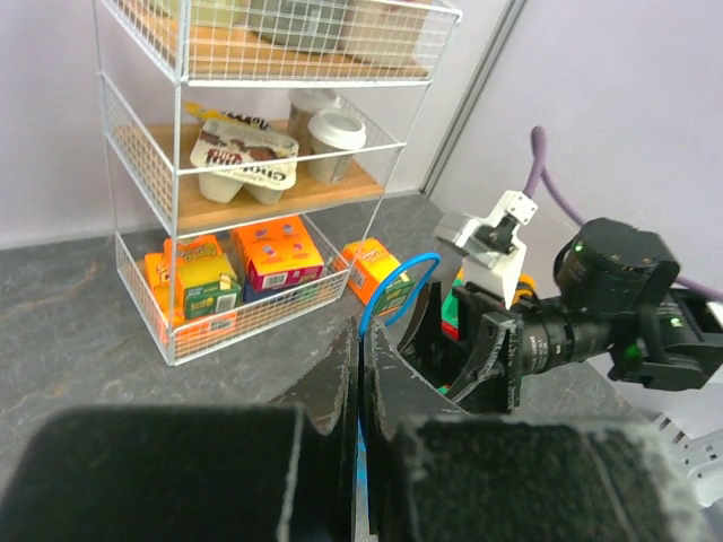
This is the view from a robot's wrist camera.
3D distance between the surface at 511,230 and the surface at 347,334 = 0.198 m
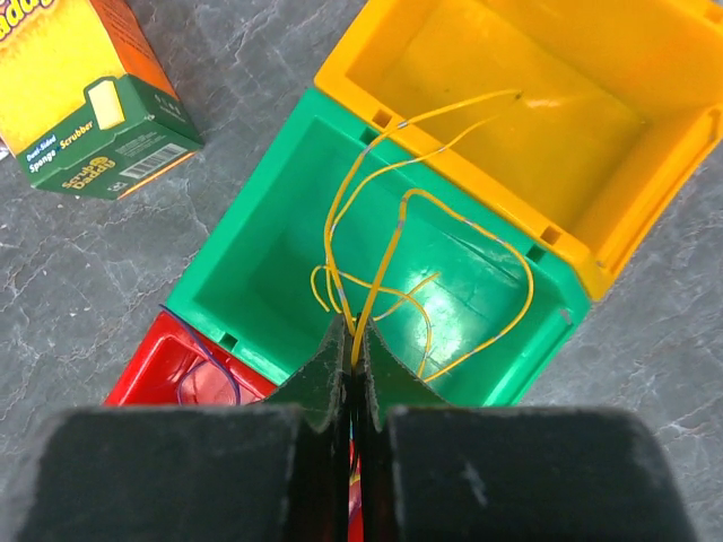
3D distance between the surface at 589,367 and the surface at 451,224 = 0.135 m
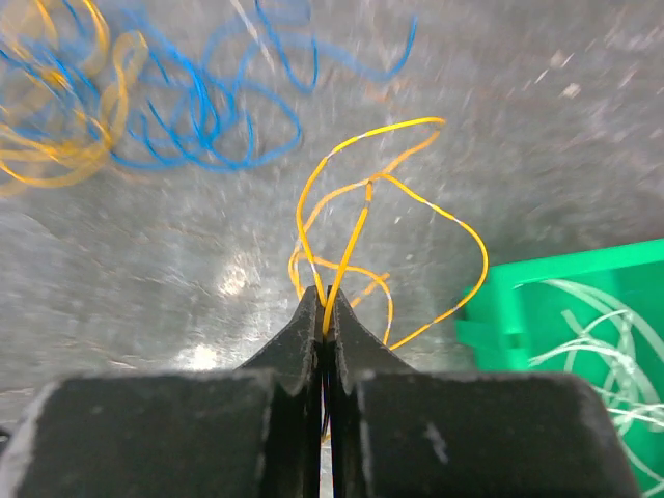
3D distance between the surface at 149,261 and the surface at 380,37 = 0.224 m
